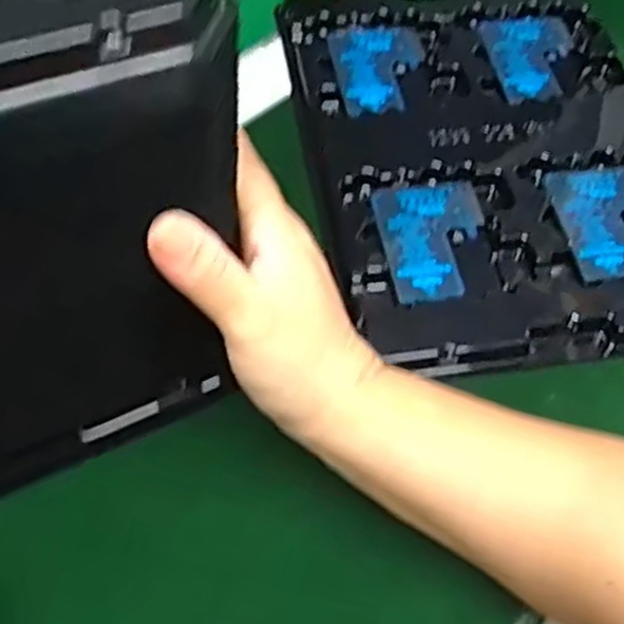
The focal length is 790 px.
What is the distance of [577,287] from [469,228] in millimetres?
65

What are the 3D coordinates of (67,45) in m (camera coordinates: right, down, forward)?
(-0.063, -0.068, 0.206)

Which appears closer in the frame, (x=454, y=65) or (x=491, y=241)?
(x=491, y=241)

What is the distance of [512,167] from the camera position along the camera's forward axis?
0.456 m

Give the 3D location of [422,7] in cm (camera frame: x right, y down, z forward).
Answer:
(7.5, -20.5, 53.6)

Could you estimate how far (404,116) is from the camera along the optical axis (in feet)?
1.574

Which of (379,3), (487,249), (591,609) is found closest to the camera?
(591,609)

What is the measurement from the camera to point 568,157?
46.1cm

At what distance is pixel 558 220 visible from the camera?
0.440 meters

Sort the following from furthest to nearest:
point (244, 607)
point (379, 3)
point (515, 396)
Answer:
point (379, 3), point (515, 396), point (244, 607)

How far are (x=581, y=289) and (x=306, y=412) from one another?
191mm

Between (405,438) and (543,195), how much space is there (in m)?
0.211

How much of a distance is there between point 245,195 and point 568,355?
0.190m

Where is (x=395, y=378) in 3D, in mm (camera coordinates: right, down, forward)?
(33, 26, 308)

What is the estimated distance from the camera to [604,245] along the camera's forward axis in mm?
429

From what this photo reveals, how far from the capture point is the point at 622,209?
445 millimetres

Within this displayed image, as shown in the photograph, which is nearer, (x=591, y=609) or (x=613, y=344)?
(x=591, y=609)

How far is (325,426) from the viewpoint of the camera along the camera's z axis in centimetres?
30.1

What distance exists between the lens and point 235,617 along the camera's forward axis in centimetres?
31.8

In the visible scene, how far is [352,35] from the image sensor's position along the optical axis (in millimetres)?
518

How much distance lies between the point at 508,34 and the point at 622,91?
86 mm

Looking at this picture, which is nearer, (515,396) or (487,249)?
(515,396)

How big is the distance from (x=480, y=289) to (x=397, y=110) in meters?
0.136
